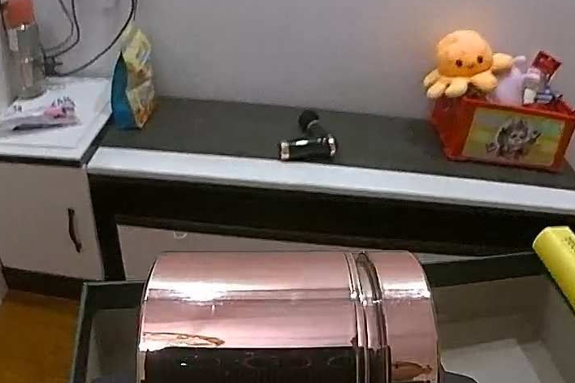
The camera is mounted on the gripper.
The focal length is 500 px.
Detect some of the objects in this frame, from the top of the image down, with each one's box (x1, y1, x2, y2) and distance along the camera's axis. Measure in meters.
- orange octopus plush: [424, 29, 514, 99]; 1.018 m
- black flashlight: [279, 110, 337, 161]; 1.036 m

